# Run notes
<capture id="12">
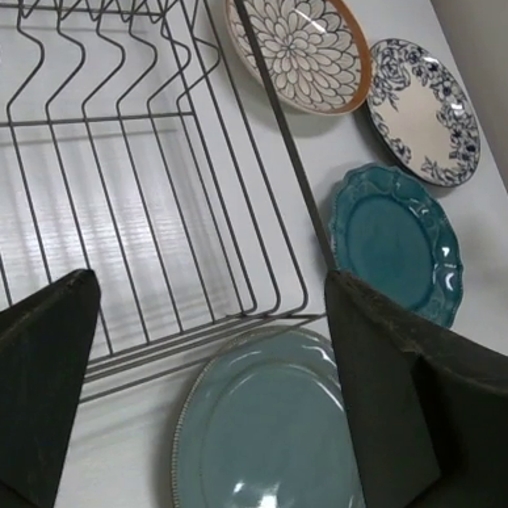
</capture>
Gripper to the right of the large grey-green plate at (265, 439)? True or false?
False.

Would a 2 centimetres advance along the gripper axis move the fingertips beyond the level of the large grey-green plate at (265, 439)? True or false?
False.

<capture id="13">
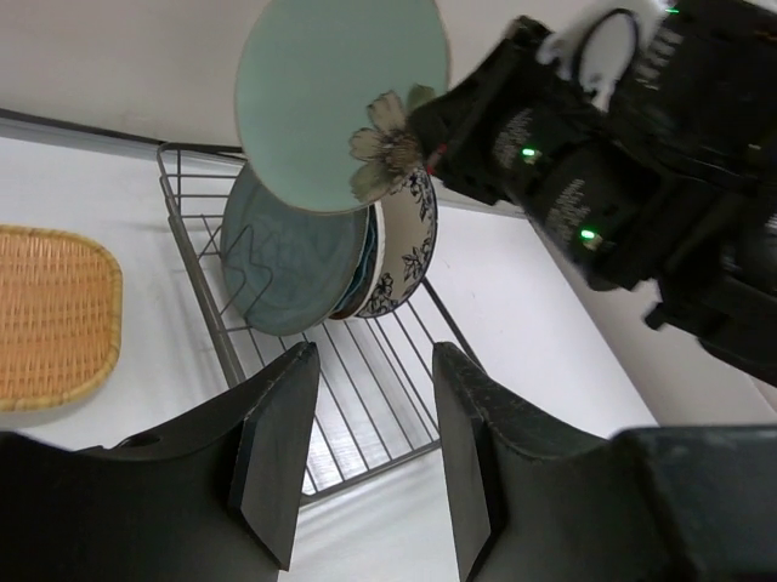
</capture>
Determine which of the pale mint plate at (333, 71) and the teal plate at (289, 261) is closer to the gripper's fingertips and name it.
The pale mint plate.

